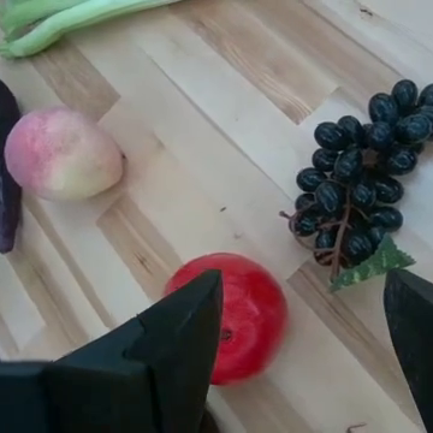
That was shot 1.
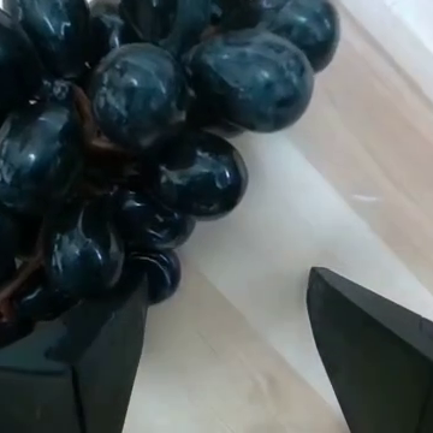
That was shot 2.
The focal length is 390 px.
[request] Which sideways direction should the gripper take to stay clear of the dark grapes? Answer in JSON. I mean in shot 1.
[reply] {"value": "left"}
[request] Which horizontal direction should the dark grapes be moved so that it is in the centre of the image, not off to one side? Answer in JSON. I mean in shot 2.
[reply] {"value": "right"}
